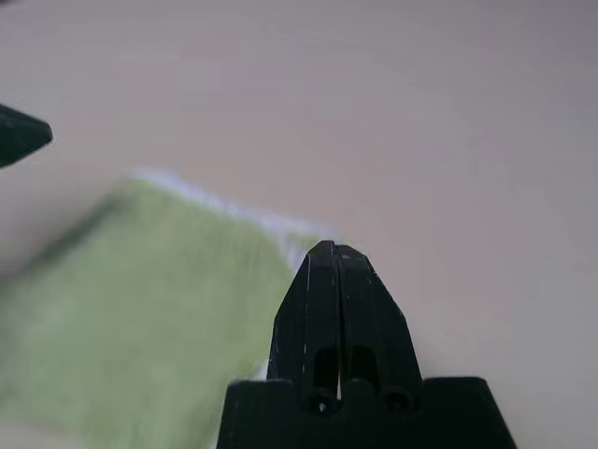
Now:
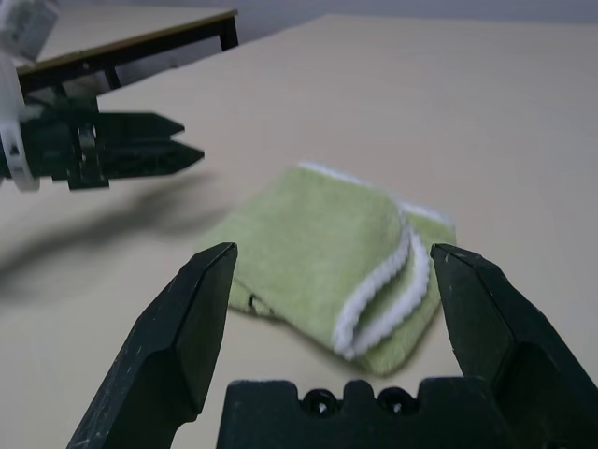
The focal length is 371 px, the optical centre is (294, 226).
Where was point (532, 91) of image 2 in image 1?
[427, 50]
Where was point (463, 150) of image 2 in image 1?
[364, 126]
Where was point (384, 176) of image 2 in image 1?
[274, 168]
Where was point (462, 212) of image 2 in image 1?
[369, 215]
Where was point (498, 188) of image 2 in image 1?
[406, 177]
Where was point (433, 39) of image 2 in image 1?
out of view
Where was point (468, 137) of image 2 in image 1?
[368, 108]
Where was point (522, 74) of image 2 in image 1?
[416, 29]
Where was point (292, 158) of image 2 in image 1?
[155, 147]
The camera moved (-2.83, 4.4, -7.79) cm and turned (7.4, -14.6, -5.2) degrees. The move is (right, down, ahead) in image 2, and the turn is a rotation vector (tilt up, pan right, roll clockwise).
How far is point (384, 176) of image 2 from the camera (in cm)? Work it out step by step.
Same point in image 1: (274, 168)
Lens distortion: small
Without the rotation = (274, 168) rotated by (-7.4, 14.6, 5.2) degrees = (373, 219)
Parallax in y = 219 - 176 = 43 px
Pixels from centre = 219 - 226 = -7 px
Depth = (focal length * move down - pixels from centre * move ahead) / parallax = (371 * 4.4 - (-7) * (-7.79)) / 43 = (1632.4 - 54.53) / 43 = 1577.87 / 43 = 36.7 cm
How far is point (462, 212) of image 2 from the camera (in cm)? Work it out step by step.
Same point in image 1: (369, 215)
Lens distortion: small
Without the rotation = (369, 215) rotated by (-7.4, 14.6, 5.2) degrees = (474, 277)
Parallax in y = 277 - 212 = 65 px
Pixels from centre = 277 - 226 = 51 px
Depth = (focal length * move down - pixels from centre * move ahead) / parallax = (371 * 4.4 - 51 * (-7.79)) / 65 = (1632.4 - (-397.29)) / 65 = 2029.69 / 65 = 31.2 cm
